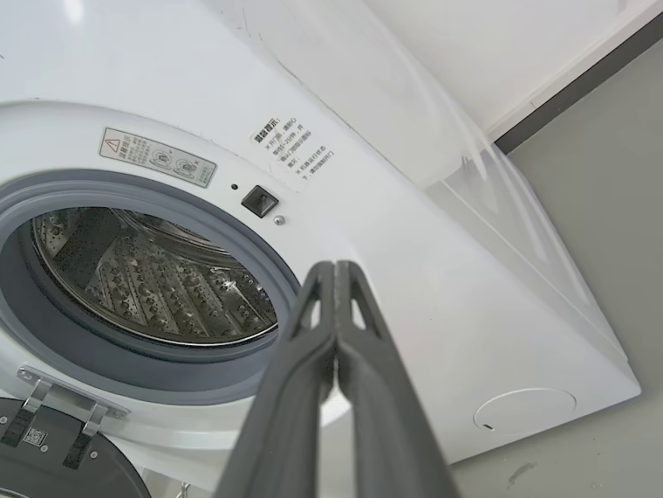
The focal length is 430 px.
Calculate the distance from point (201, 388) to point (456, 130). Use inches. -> Just about 18.9 in.
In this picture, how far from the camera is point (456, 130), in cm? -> Around 58.7 cm.
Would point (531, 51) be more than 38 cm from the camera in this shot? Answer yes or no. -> Yes.
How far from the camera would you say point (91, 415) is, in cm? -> The depth is 53.9 cm.
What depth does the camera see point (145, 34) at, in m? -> 0.242 m or so.
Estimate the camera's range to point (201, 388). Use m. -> Depth: 0.540 m.
